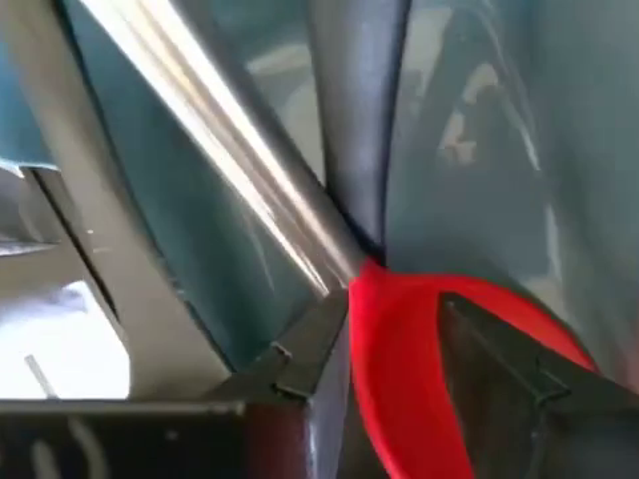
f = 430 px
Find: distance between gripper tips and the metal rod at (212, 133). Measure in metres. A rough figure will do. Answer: approximately 0.06 metres
